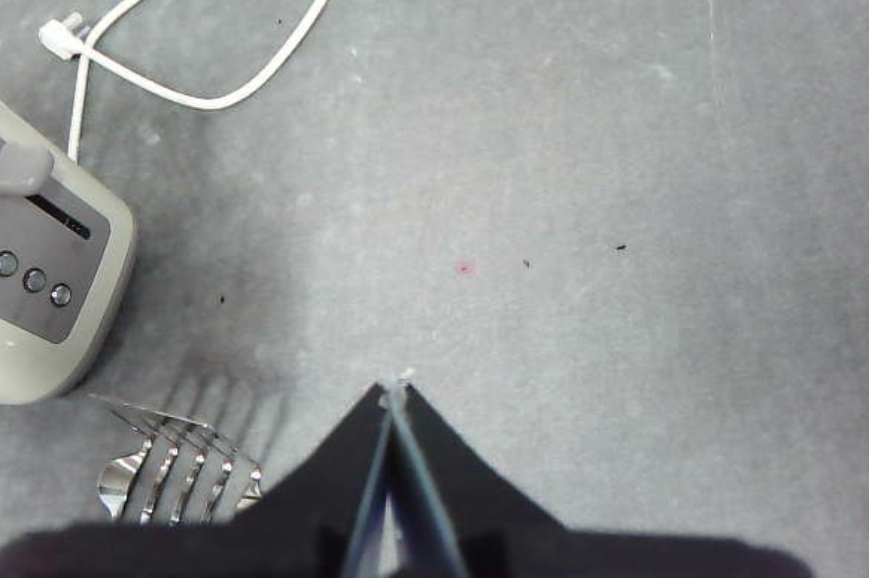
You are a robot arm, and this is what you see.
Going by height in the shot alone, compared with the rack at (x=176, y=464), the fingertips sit higher.
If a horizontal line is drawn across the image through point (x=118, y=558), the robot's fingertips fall above it.
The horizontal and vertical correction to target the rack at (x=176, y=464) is 5.2 in to the left and 6.9 in down.
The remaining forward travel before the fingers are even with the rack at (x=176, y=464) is 8.2 in.
